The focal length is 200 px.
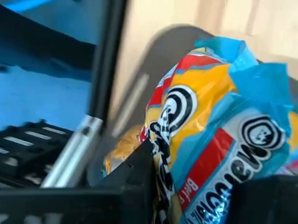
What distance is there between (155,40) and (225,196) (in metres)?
0.16

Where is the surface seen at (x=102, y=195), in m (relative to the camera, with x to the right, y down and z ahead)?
(-0.008, 0.014, 0.035)

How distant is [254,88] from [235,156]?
24 mm

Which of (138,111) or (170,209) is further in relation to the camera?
(138,111)

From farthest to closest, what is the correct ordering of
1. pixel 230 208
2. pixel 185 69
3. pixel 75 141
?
1. pixel 75 141
2. pixel 185 69
3. pixel 230 208

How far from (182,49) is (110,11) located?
0.265 ft

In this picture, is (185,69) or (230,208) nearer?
(230,208)

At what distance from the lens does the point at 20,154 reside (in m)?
0.29

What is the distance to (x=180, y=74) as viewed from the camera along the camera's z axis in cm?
8.8

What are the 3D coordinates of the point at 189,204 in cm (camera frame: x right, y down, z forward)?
(1.6, 3.6, 7.6)

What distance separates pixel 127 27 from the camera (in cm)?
20.3

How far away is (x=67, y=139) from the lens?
38.9 centimetres

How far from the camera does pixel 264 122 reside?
0.208 feet

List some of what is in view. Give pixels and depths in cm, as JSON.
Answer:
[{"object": "blue-yellow packet", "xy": [228, 125], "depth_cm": 6.9}]

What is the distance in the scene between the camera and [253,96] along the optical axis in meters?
0.07

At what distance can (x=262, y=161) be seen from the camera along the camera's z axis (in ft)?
0.21

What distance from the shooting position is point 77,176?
7.78 inches

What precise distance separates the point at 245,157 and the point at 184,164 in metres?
0.02
